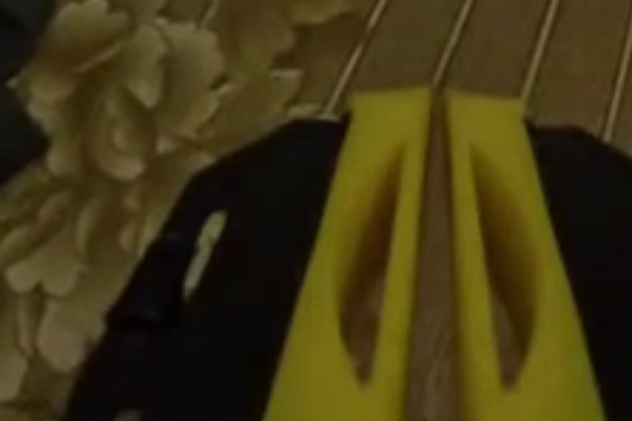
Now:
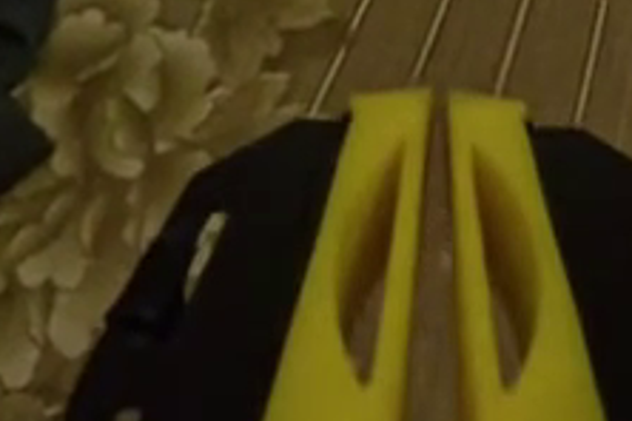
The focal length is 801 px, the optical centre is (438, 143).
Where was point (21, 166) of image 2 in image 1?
[15, 162]
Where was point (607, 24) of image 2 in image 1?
out of view
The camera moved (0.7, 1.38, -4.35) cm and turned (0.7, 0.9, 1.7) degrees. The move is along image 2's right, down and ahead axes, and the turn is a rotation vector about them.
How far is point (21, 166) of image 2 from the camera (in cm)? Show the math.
In image 1: (15, 162)
Lens distortion: too large to triangulate
Estimated depth ≈ 63.6 cm
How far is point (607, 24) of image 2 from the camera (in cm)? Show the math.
In image 1: out of view, so can't triangulate
Estimated depth ≈ 74.8 cm
